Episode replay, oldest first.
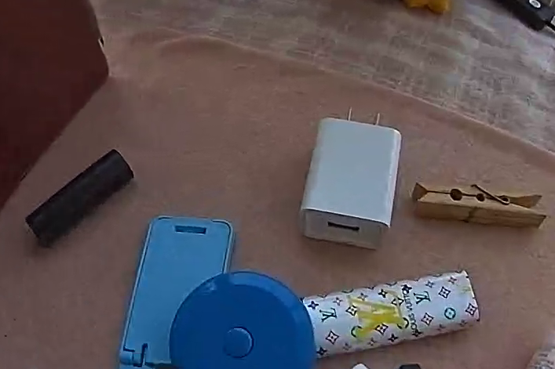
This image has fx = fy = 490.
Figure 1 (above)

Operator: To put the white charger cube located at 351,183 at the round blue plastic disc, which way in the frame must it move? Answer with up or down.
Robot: Down
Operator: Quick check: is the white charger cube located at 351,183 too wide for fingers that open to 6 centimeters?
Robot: No
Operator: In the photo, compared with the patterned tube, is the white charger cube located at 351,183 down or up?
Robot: Up
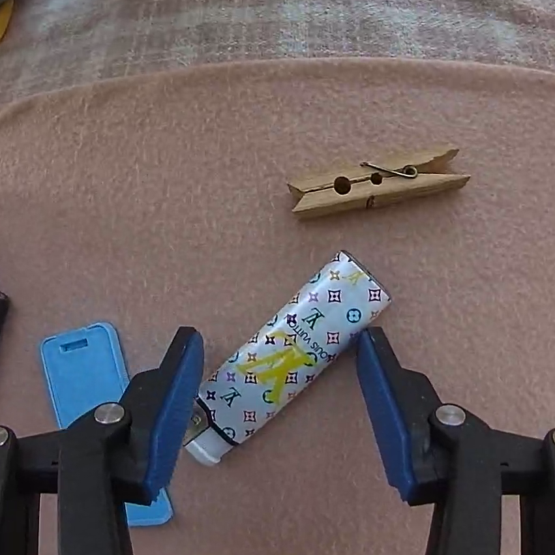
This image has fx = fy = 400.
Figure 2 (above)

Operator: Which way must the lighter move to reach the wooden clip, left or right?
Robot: Right
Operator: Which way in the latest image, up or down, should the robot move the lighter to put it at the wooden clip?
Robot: Up
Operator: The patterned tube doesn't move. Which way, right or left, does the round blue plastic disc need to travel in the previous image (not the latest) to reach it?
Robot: Right
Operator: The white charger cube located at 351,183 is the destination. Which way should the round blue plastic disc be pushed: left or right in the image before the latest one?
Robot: Right
